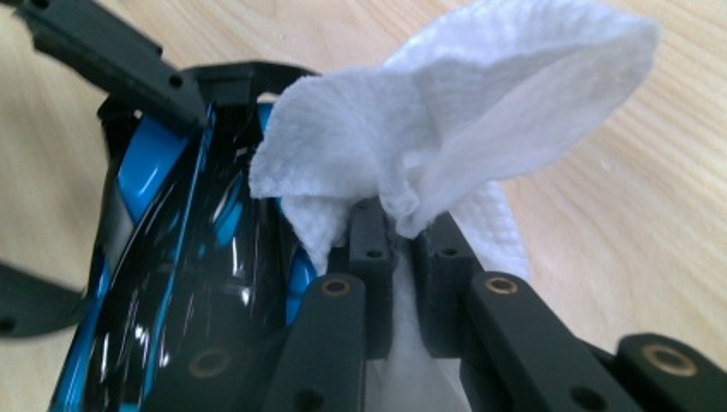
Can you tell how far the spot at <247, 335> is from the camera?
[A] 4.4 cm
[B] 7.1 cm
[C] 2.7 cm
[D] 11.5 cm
B
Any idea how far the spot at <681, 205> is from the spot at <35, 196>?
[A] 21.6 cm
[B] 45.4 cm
A
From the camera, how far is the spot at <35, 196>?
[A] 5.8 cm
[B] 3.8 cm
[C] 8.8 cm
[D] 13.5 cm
D
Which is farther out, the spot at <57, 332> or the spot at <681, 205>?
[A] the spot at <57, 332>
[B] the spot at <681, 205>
B
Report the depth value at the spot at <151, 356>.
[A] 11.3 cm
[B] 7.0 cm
B
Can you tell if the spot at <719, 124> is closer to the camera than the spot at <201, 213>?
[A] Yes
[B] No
B
